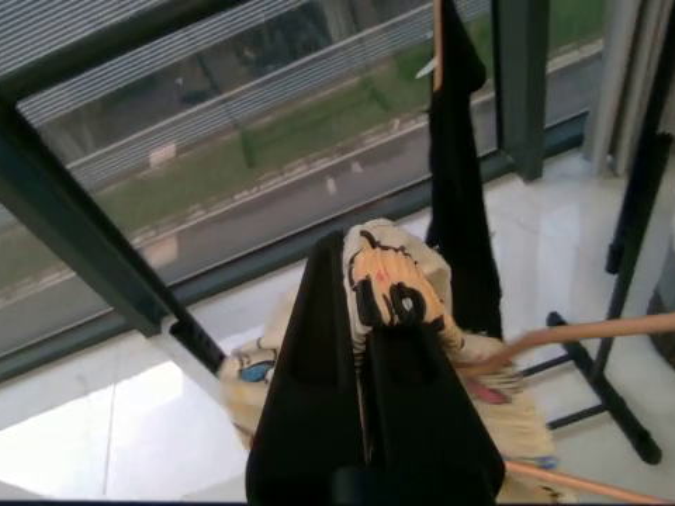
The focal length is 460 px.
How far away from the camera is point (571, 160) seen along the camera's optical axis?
1.649 m

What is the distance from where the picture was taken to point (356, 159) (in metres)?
1.532

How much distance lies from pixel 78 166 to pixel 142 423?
2.537 feet

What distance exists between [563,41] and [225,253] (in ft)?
4.247

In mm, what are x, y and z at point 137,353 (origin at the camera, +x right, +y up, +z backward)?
(-686, -344, -1510)

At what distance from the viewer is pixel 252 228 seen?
5.203 feet

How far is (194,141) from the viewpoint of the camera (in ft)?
4.190

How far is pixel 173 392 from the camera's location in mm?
1375

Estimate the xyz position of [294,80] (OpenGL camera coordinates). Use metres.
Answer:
(-0.123, 0.475, -1.260)

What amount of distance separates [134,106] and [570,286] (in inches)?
51.82

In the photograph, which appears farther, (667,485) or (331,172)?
(331,172)

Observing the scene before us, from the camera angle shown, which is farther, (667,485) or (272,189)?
(272,189)

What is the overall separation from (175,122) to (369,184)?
0.693m

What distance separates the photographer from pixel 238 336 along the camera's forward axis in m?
1.452

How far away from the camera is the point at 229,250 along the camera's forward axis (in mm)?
1623

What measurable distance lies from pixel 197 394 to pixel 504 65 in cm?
136.5

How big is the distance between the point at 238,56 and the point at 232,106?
0.138 metres

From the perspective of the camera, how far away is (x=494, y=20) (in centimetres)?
135.3

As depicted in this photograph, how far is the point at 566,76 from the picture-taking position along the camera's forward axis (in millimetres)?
1558

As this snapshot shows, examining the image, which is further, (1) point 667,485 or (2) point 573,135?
(2) point 573,135

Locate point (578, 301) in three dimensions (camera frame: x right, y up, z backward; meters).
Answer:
(0.681, -0.139, -1.352)
